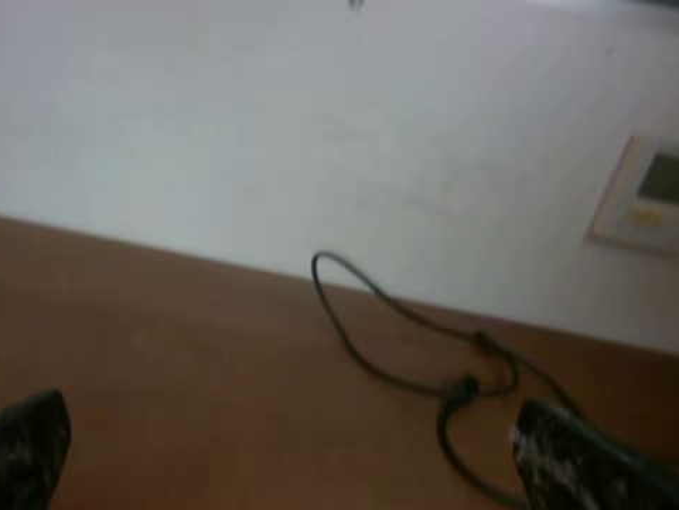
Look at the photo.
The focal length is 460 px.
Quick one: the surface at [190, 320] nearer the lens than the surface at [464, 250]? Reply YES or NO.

YES

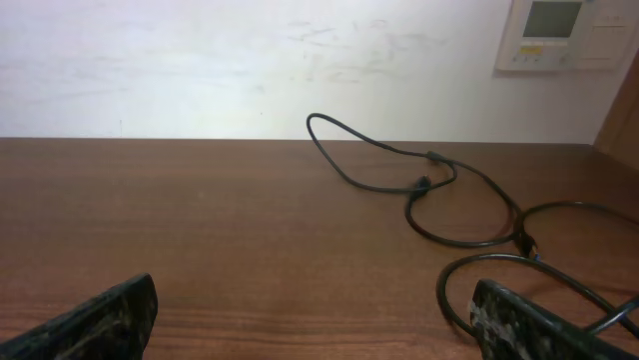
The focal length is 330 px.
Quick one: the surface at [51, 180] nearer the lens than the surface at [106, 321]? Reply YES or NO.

NO

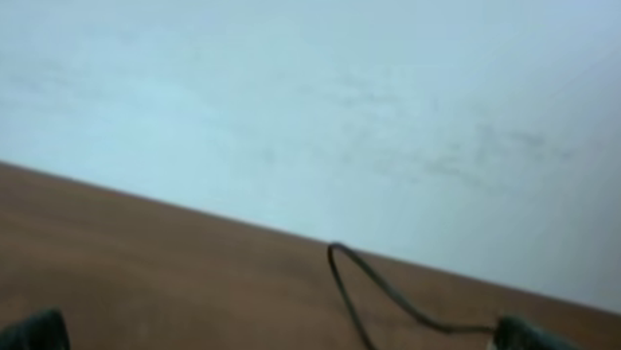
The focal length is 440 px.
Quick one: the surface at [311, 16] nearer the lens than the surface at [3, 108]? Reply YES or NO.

YES

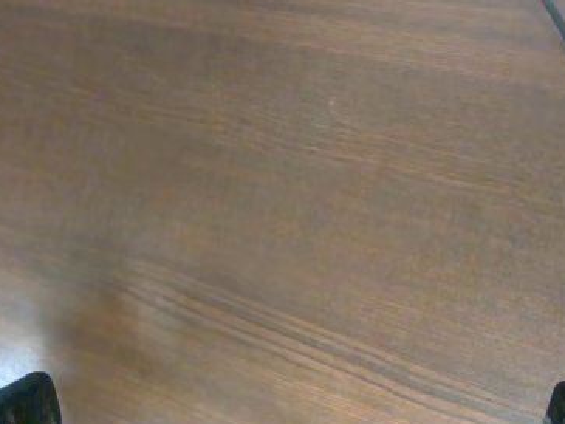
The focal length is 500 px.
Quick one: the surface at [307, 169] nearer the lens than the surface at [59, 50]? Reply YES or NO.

YES

